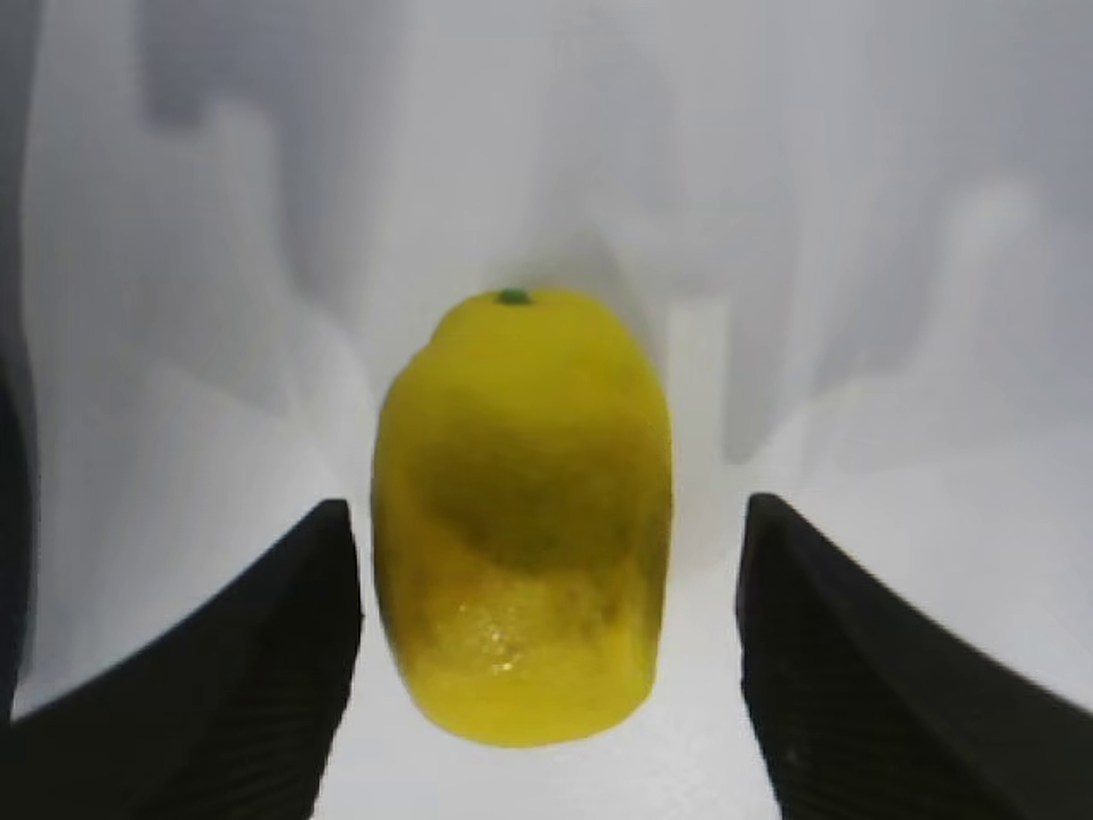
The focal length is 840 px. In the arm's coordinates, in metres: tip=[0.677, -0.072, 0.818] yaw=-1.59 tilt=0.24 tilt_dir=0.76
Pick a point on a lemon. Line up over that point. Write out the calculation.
Lemon: pixel (521, 521)
Going straight down, the gripper lands at: (542, 555)
Error right in the image ≈ -0.001 m
Error up in the image ≈ 0.008 m
Image right, in the arm's axes = (cos(yaw), sin(yaw)) = (cos(-1.59), sin(-1.59)) = (-0.019, -1.000)
Image up, in the arm's axes = (-sin(yaw), cos(yaw)) = (1.000, -0.019)
Move = error right * image right + error up * image up = -0.001 * (-0.019, -1.000) + 0.008 * (1.000, -0.019) = (0.008, 0.001) m
Goal = tip + move = (0.677, -0.072) + (0.008, 0.001) = (0.685, -0.071) m
Distance to move = sqrt(0.008^2 + 0.001^2) = 0.008 m
Lined up to begin with (within 0.02 m)? 0.008 < 0.02, so yes
